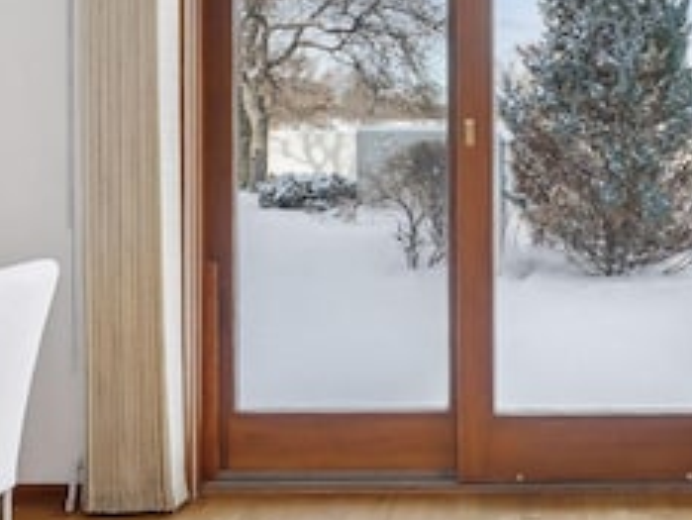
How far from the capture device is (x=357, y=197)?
14.1 ft

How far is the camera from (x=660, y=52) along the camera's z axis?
4089 mm

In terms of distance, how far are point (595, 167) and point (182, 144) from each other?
1.30 m

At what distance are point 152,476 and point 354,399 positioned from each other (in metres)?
0.66

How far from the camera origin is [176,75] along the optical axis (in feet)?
13.8

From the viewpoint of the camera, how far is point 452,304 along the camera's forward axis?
4.24 metres

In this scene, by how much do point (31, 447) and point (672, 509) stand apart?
1998 mm

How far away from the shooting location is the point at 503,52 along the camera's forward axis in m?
4.16

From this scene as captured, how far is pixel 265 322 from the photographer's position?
4369mm

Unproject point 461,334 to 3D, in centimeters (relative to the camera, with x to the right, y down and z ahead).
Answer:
(37, 23, 420)

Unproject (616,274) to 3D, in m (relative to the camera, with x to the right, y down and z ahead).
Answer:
(0.86, 0.05, 4.18)

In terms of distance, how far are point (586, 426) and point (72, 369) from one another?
5.30ft

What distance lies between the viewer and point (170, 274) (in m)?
4.19

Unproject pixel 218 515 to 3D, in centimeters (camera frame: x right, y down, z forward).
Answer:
(-37, 75, 411)

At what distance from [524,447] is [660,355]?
521mm

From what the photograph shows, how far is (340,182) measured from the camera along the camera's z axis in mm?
4305

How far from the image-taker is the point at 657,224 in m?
4.15

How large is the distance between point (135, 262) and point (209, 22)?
805 millimetres
